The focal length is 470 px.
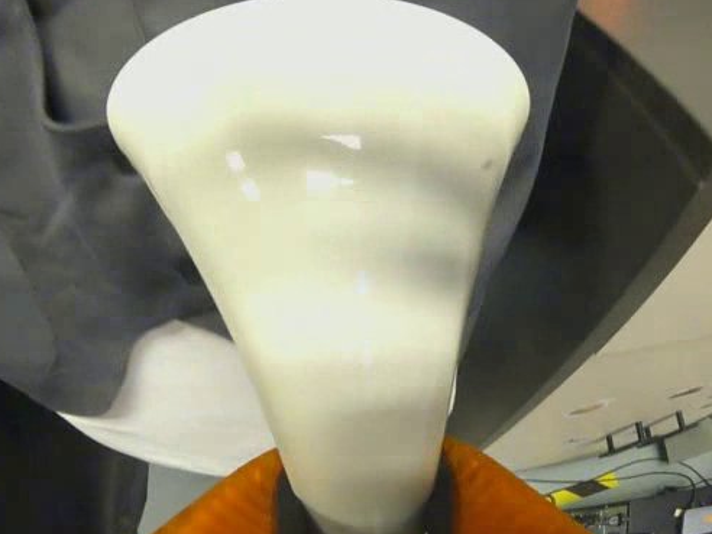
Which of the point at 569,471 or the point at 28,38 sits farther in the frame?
the point at 569,471

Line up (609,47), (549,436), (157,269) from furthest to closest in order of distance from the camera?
(549,436)
(157,269)
(609,47)

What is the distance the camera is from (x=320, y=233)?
0.101m

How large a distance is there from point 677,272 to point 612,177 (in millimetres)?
50

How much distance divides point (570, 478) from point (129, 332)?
1032mm

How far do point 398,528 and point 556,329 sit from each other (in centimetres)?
16.8

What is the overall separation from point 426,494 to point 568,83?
0.185 m

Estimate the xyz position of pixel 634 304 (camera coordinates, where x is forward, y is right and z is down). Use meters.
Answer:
(0.176, 0.118, 0.019)

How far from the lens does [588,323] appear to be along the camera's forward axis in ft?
0.660

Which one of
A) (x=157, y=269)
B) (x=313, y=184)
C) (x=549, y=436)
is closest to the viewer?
(x=313, y=184)

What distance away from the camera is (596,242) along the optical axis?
7.10 inches

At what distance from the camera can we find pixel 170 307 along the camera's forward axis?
23.2 cm

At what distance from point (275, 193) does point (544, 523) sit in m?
0.103

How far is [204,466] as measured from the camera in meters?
0.372

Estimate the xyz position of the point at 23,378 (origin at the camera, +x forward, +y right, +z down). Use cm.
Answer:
(25.5, -22.4, 8.8)

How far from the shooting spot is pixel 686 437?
2.714 ft

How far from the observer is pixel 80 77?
0.136 m

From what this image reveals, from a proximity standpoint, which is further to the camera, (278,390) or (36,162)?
(36,162)

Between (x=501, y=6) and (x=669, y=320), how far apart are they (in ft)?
0.594

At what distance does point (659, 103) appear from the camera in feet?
0.403

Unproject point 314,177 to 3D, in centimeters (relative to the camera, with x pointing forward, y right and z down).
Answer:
(9.9, -0.9, -2.2)

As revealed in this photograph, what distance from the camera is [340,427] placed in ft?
0.341

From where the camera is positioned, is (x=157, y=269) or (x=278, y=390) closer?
(x=278, y=390)
